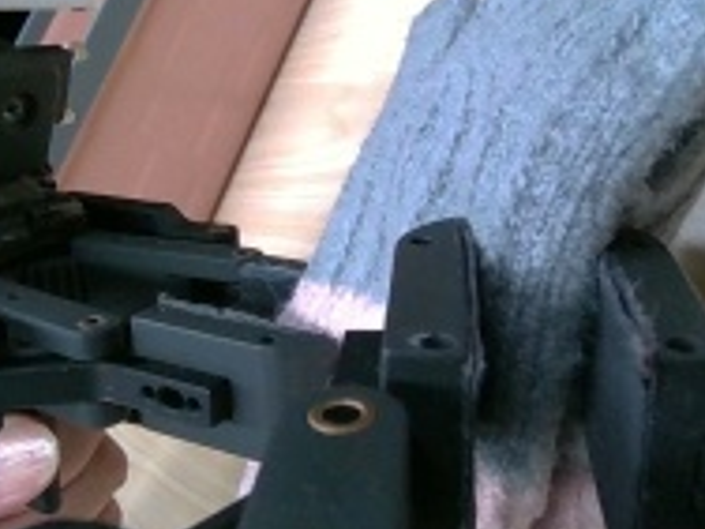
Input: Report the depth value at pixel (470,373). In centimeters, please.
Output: 7.3 cm.
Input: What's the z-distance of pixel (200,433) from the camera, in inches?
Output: 6.1 in.
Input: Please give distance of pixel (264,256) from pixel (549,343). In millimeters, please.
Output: 113 mm.
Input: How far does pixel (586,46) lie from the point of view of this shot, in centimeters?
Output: 10.0 cm.
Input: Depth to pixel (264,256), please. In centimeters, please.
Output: 19.7 cm.
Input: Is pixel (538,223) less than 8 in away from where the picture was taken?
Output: Yes.
